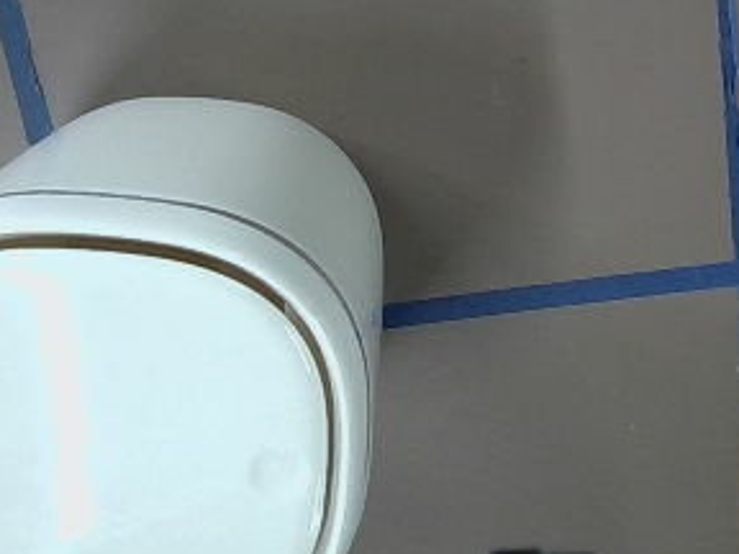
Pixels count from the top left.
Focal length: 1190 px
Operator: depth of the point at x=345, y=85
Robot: 0.407 m
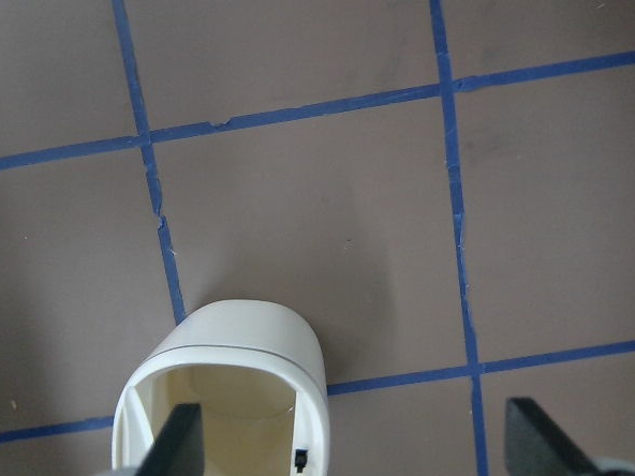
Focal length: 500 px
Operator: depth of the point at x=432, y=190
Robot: 0.404 m
